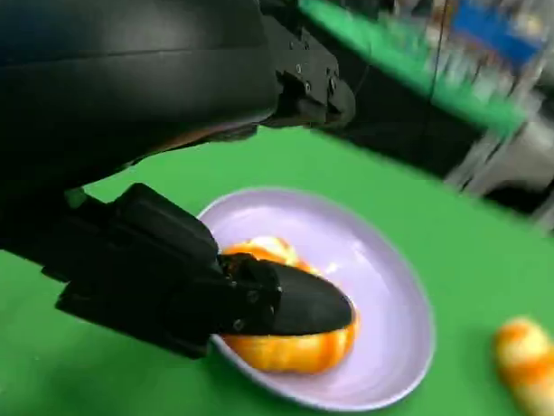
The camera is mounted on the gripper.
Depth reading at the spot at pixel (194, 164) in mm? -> 377
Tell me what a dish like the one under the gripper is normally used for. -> It is normally used for holding or serving food.
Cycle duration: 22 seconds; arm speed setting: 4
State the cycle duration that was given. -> 22 seconds
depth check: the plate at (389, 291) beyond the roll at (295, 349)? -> Yep.
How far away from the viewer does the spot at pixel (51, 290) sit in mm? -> 213
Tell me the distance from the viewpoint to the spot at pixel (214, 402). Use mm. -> 197
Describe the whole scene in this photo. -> A black robotic gripper reaches over a pale purple dish holding an orange and cream bread-like item, on a bright green surface. A similar item is partly visible at the right edge. The background is blurry, with another green surface and assorted clutter.
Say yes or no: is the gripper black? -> Yes, it is black.
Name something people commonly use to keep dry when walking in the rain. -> An umbrella
